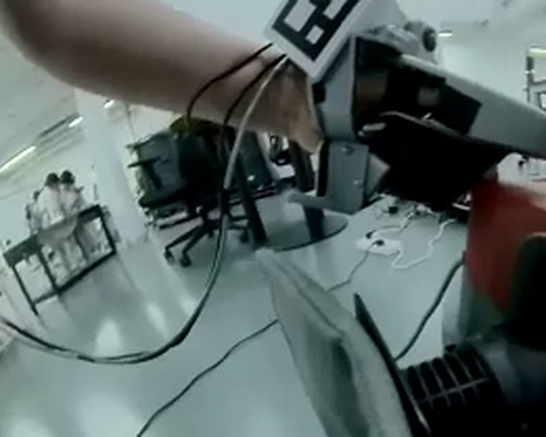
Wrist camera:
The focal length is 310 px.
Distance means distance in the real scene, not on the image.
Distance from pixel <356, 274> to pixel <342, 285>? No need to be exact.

8 centimetres.

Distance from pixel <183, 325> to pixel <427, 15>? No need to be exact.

458 centimetres.

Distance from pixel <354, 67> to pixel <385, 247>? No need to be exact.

116 centimetres.

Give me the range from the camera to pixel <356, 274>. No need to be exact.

113 centimetres.

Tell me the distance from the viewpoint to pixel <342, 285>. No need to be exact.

109 centimetres.

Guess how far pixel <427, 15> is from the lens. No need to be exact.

375 centimetres.

